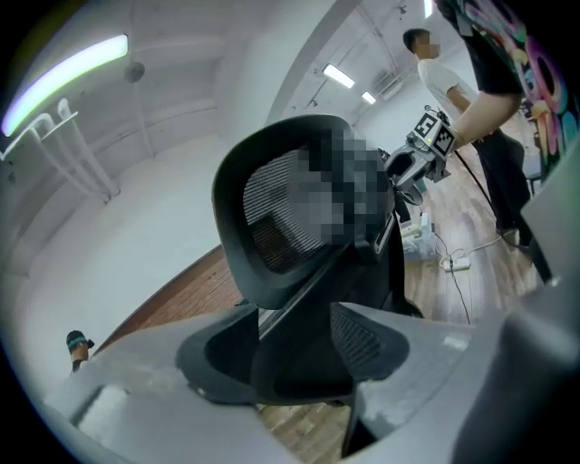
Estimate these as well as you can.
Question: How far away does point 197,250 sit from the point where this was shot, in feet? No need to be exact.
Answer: 4

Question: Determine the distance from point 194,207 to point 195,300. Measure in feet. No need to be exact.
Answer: 3

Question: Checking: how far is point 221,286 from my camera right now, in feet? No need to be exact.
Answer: 4

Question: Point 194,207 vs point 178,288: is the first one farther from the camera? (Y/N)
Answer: Y

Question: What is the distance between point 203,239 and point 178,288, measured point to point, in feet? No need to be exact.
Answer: 2

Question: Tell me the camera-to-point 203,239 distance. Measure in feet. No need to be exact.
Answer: 4

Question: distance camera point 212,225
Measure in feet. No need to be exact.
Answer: 5

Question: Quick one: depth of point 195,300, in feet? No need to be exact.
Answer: 4

